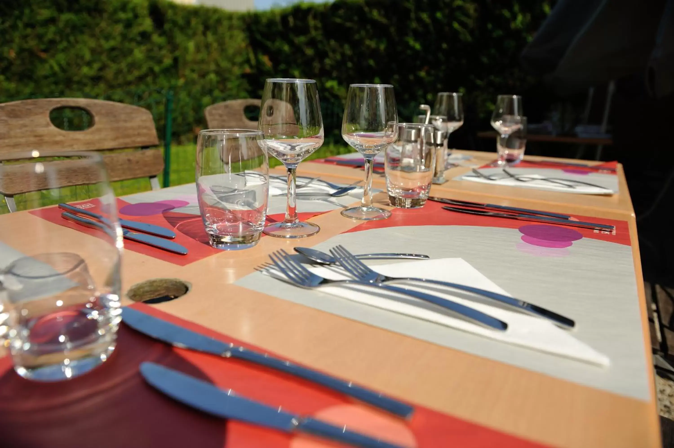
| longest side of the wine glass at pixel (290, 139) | 153 millimetres. |
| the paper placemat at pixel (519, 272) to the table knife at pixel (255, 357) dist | 237 millimetres. |
